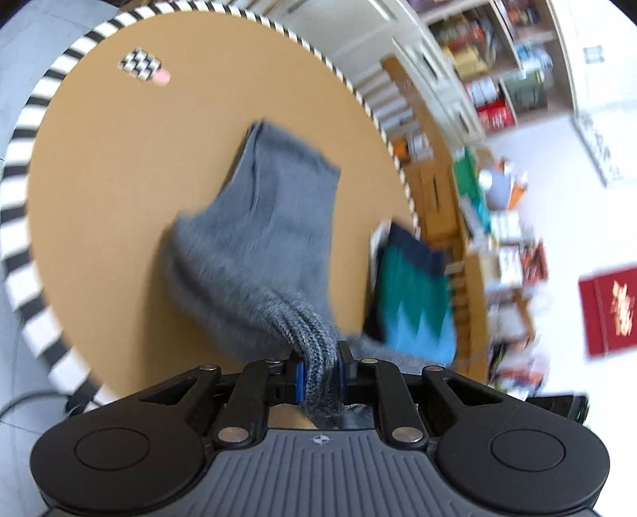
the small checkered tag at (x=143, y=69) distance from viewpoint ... 24.1 cm
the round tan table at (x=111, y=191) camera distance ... 21.6 cm
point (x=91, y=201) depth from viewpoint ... 20.0 cm
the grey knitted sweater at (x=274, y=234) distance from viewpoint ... 34.8 cm
